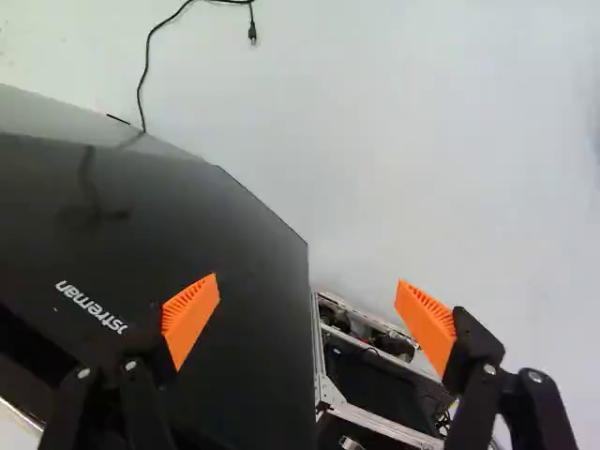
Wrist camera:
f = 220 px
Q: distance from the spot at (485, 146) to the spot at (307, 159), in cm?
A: 70.1 cm
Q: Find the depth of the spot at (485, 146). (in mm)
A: 876 mm
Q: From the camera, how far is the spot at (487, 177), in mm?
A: 904 mm
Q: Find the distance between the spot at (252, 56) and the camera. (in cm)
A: 78.8 cm
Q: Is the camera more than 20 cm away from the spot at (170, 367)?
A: nope
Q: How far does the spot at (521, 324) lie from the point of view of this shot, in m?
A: 1.029 m
